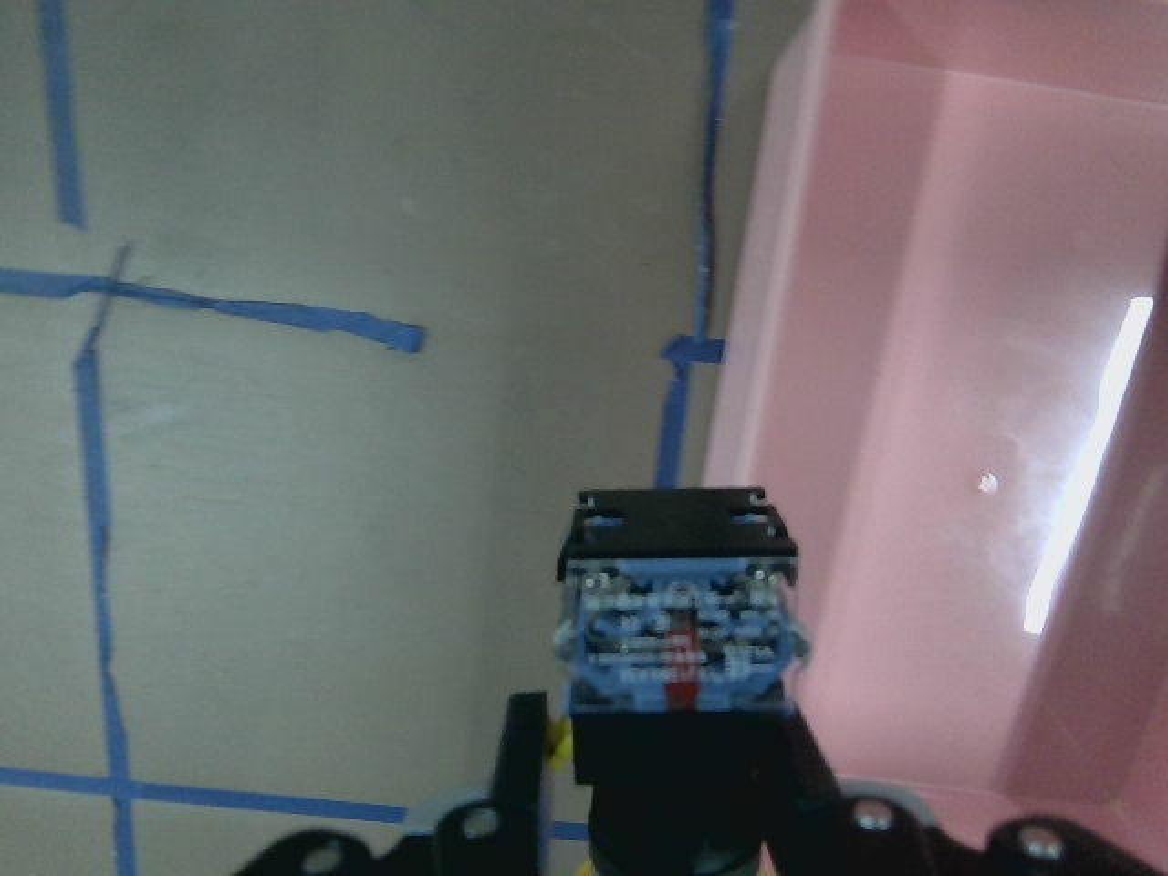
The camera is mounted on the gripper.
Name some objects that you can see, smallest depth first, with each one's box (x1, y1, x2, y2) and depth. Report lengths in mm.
1. blue tape: [38, 0, 86, 228]; 303 mm
2. pink plastic bin: [706, 0, 1168, 869]; 334 mm
3. blue tape: [655, 0, 735, 489]; 335 mm
4. blue tape: [0, 268, 425, 354]; 335 mm
5. blue tape: [73, 296, 137, 876]; 340 mm

